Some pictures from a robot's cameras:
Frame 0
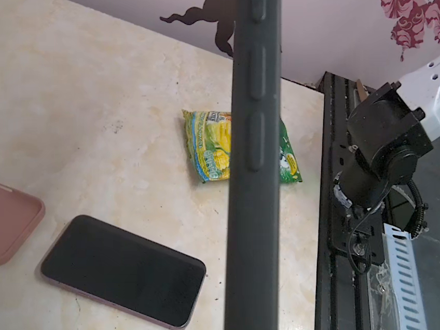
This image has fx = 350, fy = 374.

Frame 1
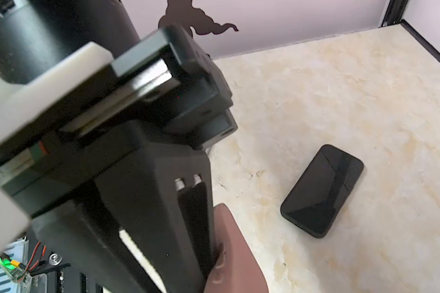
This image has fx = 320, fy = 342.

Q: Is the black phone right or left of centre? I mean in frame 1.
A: right
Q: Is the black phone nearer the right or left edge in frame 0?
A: left
